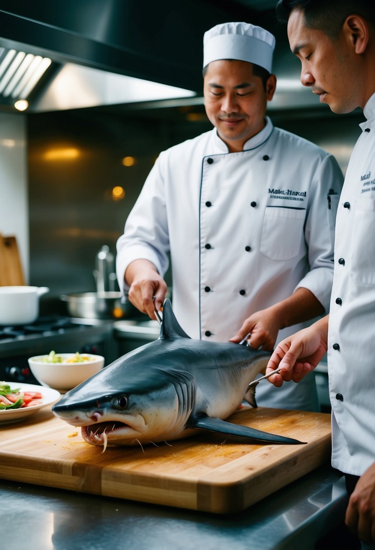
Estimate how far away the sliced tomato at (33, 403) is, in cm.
163.1
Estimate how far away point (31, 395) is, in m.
1.72
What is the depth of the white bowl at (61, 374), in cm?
187.0
